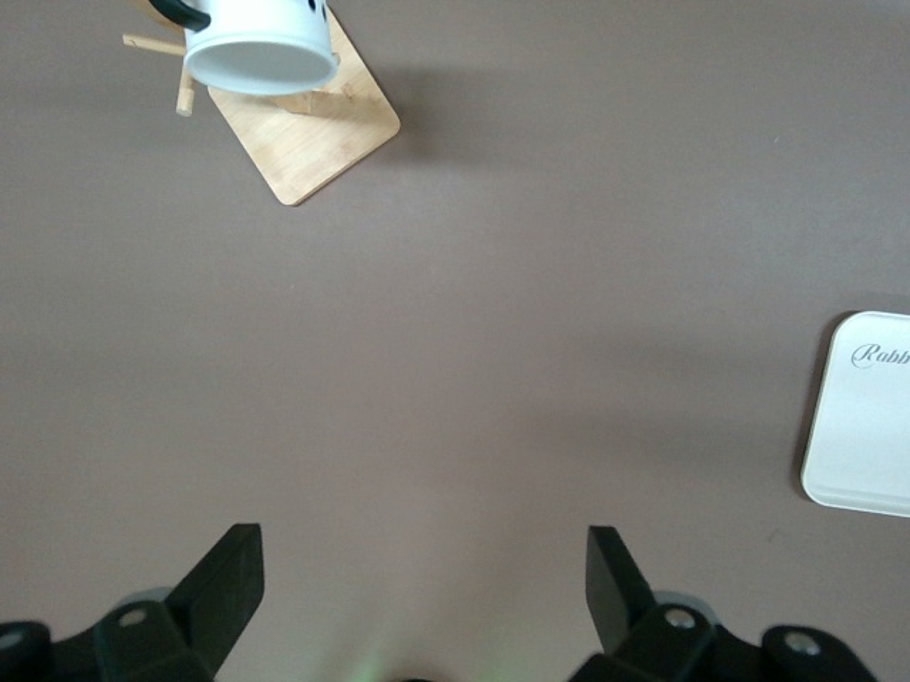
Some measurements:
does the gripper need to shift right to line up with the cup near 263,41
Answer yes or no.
no

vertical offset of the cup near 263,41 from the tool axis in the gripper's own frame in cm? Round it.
up by 23cm

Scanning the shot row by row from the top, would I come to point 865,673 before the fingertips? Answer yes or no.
no

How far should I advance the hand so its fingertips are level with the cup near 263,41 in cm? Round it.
18cm

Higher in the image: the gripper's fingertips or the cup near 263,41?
the cup near 263,41

